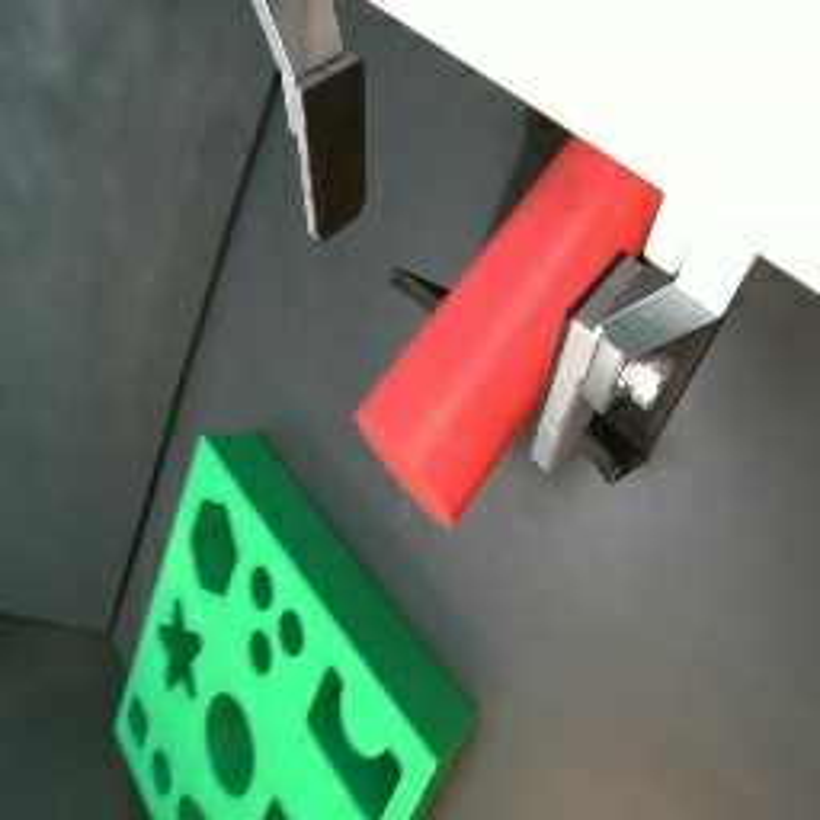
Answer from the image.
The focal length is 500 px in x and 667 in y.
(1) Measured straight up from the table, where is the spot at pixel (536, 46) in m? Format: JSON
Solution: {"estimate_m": 0.199}
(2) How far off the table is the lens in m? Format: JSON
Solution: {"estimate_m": 0.271}
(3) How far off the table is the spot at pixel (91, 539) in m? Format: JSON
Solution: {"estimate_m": 0.033}
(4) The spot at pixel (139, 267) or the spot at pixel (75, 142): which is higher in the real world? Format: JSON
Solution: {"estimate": "spot at pixel (75, 142)"}
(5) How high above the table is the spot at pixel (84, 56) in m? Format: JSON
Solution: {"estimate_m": 0.099}
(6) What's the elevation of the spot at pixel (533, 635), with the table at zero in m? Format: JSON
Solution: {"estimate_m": 0.000}
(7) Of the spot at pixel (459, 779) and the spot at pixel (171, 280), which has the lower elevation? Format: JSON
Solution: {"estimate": "spot at pixel (459, 779)"}
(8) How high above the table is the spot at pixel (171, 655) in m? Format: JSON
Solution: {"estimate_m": 0.047}
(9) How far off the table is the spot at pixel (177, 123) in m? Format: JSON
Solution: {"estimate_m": 0.048}
